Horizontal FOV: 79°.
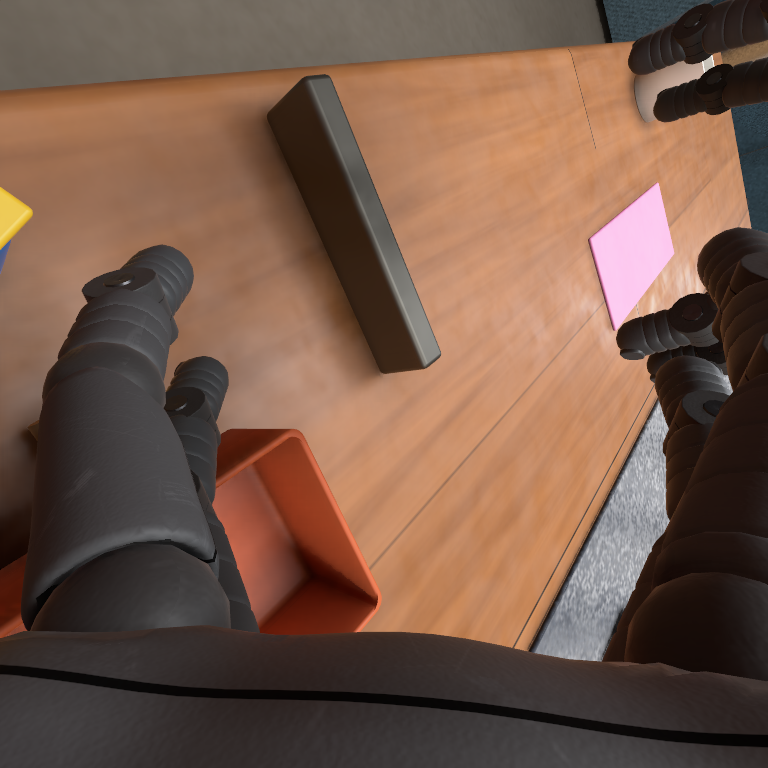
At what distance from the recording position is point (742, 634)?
1.50 inches

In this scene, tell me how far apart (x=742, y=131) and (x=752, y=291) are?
356.7 cm

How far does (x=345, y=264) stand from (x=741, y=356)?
247 mm

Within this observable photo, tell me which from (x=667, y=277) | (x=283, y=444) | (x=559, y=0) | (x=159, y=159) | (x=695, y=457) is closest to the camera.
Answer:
(x=695, y=457)

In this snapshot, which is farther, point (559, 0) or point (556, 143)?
point (559, 0)

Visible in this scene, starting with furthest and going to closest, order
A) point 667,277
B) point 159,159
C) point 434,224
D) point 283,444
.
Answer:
1. point 667,277
2. point 434,224
3. point 159,159
4. point 283,444

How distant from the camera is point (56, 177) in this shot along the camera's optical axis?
0.680 feet

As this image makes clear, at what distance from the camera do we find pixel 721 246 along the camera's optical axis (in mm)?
108

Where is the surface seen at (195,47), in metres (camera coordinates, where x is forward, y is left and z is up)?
(1.029, 0.417, 0.745)

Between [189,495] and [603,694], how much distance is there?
0.163ft

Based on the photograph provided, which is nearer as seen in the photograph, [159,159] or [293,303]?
[159,159]

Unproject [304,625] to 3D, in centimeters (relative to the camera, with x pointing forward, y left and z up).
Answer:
(20.4, 3.5, -10.6)

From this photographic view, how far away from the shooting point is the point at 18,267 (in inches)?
7.71

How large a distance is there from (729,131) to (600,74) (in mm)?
949

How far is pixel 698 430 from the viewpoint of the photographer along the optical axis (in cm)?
10.9

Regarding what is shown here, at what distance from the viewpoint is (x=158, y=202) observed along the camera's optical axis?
23.6cm

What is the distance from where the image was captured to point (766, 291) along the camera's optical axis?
0.09 m

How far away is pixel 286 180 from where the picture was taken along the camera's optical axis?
0.951ft

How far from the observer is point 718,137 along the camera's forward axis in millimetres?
1190

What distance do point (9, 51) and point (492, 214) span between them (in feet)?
3.03

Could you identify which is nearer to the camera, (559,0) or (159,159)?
(159,159)

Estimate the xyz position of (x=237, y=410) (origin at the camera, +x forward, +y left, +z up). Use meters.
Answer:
(0.258, 0.081, -0.015)

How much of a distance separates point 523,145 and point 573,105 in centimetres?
16.6
